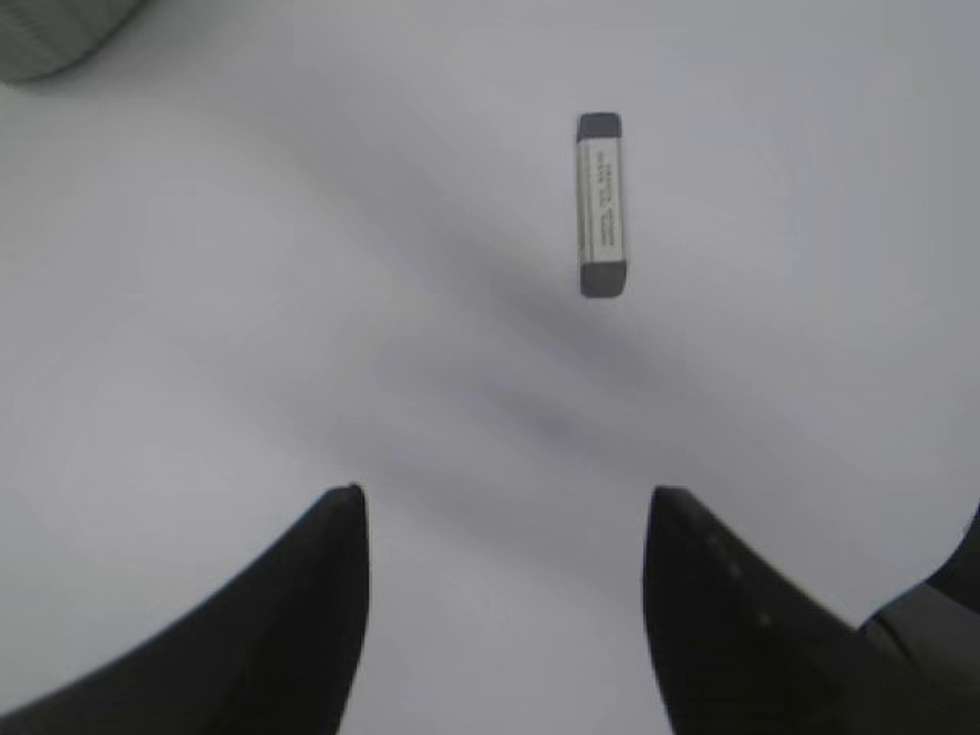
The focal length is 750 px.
Weighing the eraser against the basket for camera distance, the nearer is the basket.
In reality, the eraser is 1.6 centimeters wide.
The overall length of the eraser works out to 6.8 centimeters.
